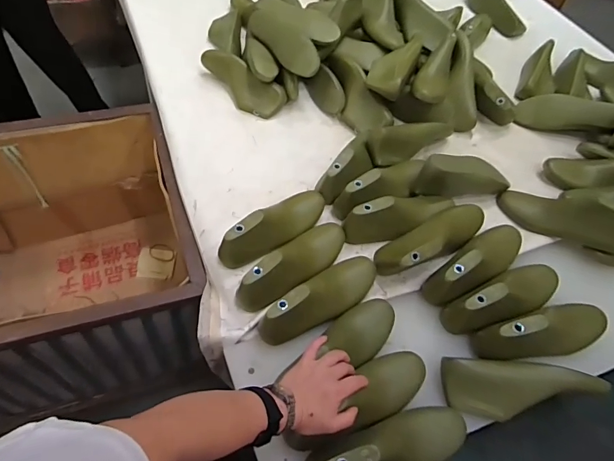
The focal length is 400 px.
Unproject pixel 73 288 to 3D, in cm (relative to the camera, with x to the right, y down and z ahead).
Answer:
(-70.0, 17.4, 112.7)

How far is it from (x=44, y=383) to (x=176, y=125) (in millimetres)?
654

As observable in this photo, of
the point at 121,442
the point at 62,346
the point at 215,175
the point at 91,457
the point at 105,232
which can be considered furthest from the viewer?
the point at 105,232

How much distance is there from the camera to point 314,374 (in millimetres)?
531

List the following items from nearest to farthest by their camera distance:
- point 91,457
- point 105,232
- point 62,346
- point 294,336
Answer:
point 91,457 → point 294,336 → point 62,346 → point 105,232

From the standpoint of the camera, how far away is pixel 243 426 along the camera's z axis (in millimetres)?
403

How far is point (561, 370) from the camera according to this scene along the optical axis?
0.654 meters

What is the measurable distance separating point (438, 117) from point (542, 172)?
0.257 metres

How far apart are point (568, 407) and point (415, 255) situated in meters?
0.351

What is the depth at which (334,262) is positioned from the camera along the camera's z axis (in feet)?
2.454

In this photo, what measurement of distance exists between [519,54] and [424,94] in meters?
0.560

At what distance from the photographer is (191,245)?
0.765 m

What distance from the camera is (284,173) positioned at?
0.882 metres

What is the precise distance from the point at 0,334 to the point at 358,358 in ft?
1.894

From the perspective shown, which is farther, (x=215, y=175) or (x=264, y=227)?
(x=215, y=175)

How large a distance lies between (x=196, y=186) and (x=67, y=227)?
0.620 m

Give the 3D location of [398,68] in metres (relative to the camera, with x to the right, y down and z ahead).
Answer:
(0.199, -0.362, 0.936)

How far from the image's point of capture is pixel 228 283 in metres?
0.705

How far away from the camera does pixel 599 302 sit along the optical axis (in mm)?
850

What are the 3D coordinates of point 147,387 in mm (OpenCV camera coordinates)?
(-438, 430, 1046)

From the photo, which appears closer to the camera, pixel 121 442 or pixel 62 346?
pixel 121 442

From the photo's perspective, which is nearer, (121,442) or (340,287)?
(121,442)

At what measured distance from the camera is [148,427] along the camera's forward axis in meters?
0.293
